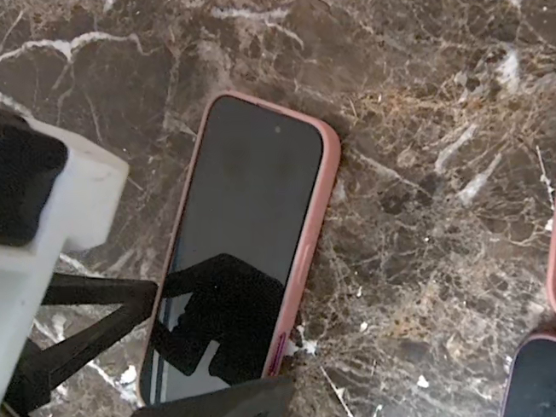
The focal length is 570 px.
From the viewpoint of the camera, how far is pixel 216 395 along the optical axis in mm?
222

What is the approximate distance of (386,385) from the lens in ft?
0.763

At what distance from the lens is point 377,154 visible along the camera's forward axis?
24.1cm

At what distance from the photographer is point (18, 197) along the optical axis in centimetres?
18.1

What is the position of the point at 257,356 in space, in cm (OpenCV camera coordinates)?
(-0.6, 6.0, 26.1)

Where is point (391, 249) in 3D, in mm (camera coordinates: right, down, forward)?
(48, 16, 234)

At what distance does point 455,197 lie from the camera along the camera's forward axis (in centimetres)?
21.7

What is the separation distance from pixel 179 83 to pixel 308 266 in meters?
0.120

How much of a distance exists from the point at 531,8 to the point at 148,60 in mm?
206

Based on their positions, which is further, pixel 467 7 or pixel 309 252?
pixel 309 252

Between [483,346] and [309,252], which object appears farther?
[309,252]

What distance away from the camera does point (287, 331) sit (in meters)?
0.260

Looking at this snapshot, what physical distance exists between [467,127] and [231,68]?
128mm

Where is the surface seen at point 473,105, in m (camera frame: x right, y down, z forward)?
(0.077, -0.038, 0.214)

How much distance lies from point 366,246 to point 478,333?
59 millimetres

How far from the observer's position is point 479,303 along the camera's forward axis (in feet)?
0.684

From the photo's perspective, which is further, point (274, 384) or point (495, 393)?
point (274, 384)

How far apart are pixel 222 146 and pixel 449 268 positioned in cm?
12.0

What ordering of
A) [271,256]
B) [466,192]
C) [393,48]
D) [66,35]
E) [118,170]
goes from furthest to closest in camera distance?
[66,35] > [271,256] > [393,48] > [466,192] > [118,170]

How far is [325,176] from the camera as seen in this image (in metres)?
0.245

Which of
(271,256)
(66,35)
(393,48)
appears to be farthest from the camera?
(66,35)

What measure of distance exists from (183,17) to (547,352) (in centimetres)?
23.8

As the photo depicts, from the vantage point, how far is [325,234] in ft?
0.839
